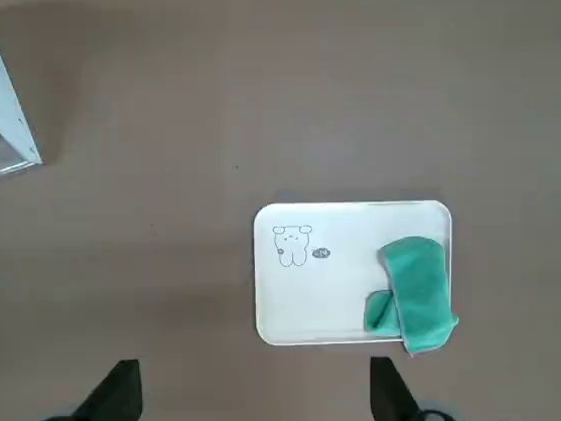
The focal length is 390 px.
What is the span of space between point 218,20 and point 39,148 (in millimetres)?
328

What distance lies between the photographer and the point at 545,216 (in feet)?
2.026

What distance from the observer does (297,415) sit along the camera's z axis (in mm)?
610

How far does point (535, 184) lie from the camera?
0.615m

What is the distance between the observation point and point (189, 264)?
23.53 inches

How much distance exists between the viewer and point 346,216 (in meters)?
0.605

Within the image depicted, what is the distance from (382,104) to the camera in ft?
1.978

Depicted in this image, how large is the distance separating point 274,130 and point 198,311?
303 millimetres

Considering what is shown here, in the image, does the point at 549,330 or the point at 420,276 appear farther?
the point at 549,330

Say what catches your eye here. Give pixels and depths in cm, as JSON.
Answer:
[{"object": "green cloth", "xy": [415, 294], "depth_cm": 58.2}]

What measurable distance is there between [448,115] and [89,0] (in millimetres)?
567

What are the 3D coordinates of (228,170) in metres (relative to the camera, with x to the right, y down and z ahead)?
(-0.080, -0.060, 0.597)

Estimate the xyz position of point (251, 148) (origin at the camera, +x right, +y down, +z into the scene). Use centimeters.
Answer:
(-4.4, -9.4, 59.7)

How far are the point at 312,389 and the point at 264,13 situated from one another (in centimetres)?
58.5

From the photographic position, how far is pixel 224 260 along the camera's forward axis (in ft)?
1.967

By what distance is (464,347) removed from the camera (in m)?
0.619

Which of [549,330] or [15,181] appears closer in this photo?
[15,181]
